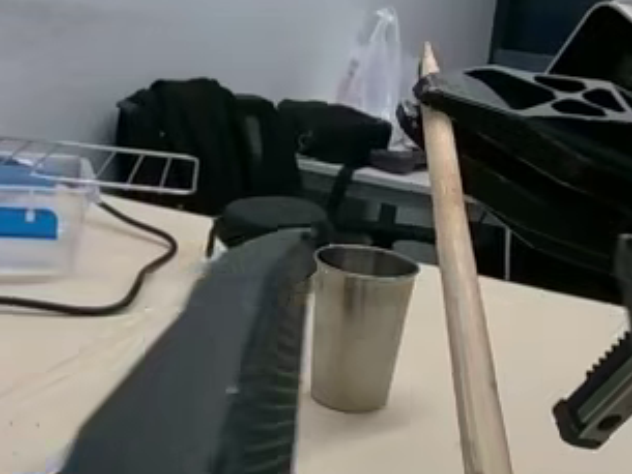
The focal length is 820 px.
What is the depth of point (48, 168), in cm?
73.8
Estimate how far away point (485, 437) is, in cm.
9.9
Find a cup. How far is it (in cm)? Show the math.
Location: (361, 284)
Endpoints: (358, 411), (367, 246)
Apparent span = √((367 − 358)² + (411 − 246)²) = 165 px
True span ≈ 10.0 cm
Distance = focal length × true span / apparent span = 820 × 10.0 / 165 = 49.7 cm
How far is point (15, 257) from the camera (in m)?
0.612
